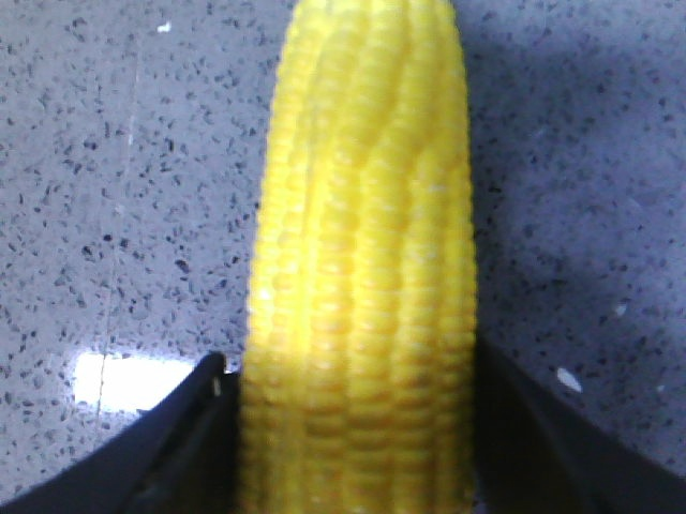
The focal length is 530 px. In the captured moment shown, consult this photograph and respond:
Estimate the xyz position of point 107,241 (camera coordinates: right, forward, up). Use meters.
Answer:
(-0.065, 0.149, 0.001)

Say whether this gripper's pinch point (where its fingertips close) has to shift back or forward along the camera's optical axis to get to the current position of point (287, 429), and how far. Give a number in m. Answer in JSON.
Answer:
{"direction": "back", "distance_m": 0.028}

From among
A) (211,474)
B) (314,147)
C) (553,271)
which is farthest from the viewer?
(553,271)

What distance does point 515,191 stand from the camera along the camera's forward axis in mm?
143

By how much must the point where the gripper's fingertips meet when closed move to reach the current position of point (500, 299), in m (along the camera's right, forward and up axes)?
(0.040, 0.026, 0.017)

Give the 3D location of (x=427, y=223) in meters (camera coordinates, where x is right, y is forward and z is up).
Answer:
(0.016, 0.096, 0.004)

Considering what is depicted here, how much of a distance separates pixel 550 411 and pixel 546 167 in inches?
3.12

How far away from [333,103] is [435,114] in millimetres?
20

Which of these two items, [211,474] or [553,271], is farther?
[553,271]

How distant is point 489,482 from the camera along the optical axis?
0.279 ft

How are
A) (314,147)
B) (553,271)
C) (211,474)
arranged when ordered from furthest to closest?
(553,271), (314,147), (211,474)

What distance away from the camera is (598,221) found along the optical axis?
0.14m

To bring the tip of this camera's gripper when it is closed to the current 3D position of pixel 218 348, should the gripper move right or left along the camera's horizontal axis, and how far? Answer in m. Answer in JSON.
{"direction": "left", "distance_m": 0.036}

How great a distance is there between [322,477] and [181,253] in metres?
0.08

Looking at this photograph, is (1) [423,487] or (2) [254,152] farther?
(2) [254,152]

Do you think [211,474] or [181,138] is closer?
[211,474]

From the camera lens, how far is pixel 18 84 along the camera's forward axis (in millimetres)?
152

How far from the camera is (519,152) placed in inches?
5.66

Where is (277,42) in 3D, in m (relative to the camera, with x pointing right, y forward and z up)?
(-0.018, 0.149, 0.057)

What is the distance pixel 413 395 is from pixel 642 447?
87 millimetres

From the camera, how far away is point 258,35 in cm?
14.9

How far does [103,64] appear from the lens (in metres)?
0.15

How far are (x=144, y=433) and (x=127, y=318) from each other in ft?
0.24

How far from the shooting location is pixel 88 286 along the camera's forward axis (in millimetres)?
149

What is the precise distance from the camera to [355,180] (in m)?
0.10

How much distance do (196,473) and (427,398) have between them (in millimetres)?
39

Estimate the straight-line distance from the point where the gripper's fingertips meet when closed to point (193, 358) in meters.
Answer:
0.05
